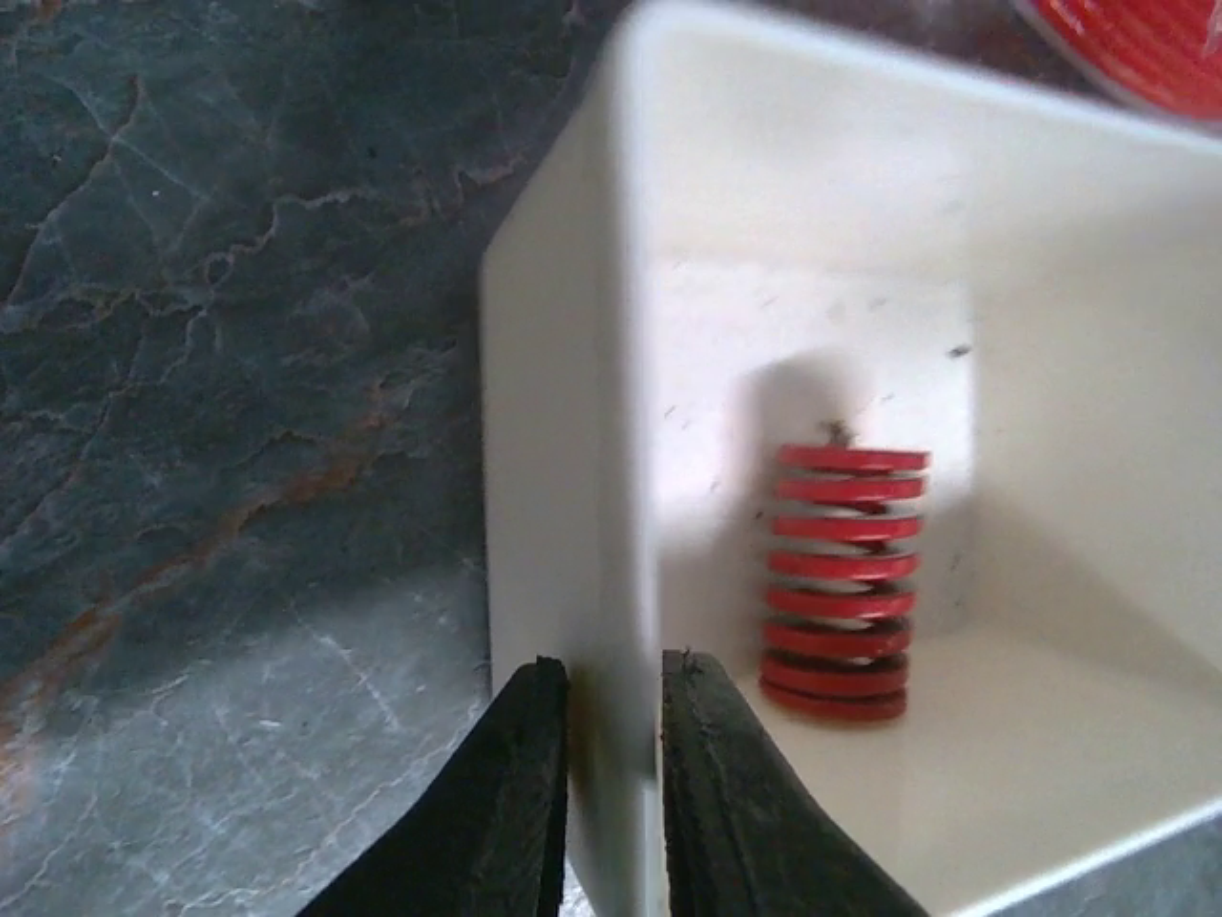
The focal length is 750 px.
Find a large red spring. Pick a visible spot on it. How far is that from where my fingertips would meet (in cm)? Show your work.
Where the fingertips would meet: pixel (628, 728), depth ≈ 9.5 cm
Large red spring: pixel (837, 629), depth ≈ 14.5 cm
Forward = object depth - fingertip depth = 14.5 - 9.5 = 5.0 cm
Right of the fingertips ≈ 4.1 cm
Down from the fingertips ≈ -0.2 cm
Straight-line distance = √(forward² + right² + down²) = √(5.0² + 4.1² + (-0.2)²) = 6.5 cm
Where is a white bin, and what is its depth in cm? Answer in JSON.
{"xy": [766, 239], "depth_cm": 14.4}
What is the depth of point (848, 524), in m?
0.148
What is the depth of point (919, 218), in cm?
13.7
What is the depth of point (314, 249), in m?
0.131
